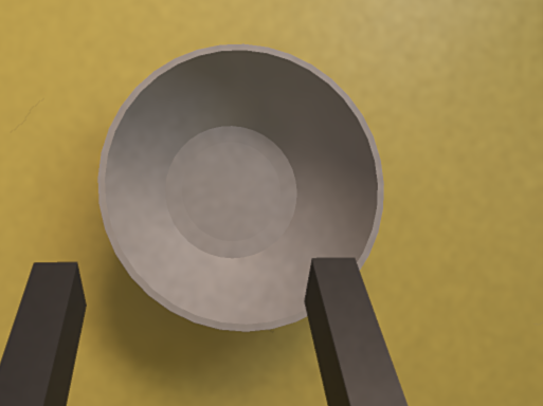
Operator: Along the approach vector, what's the offset from the TCP to the bowl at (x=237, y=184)? Roughly is fine. Reply in plain English.
Robot: It's 106 millimetres.
Operator: How far left/right must the TCP travel to sit in line with the bowl? Roughly is fine. Reply in plain English.
Robot: It comes to 23 millimetres right.
Operator: How far must the fingertips go to be at the spot at (x=84, y=14)? Roughly is fine. Reply in plain English.
Robot: Distance is 183 millimetres.
Operator: Please find the distance between the spot at (x=317, y=389) and the gripper's fingertips. Roughly is fine. Reply in plain English.
Robot: I estimate 145 millimetres.
Operator: Robot self-check: advance 35 millimetres in gripper direction; still short of the spot at (x=13, y=275)?
Robot: Yes.
Operator: Is the gripper pointing at the spot at (x=13, y=275) tightly enough, meaning within 50 millimetres?
Robot: No.
